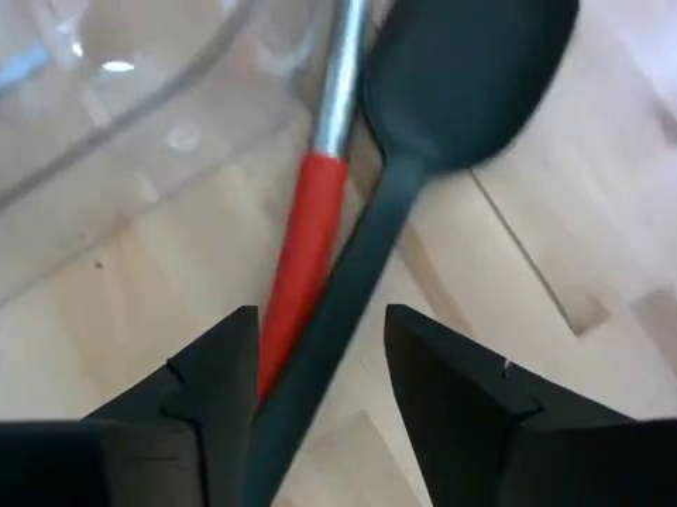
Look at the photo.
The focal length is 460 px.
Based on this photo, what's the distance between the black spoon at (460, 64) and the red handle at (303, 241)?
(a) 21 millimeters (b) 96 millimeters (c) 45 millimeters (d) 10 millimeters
b
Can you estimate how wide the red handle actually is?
18 millimeters.
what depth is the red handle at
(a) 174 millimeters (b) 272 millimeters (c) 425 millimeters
a
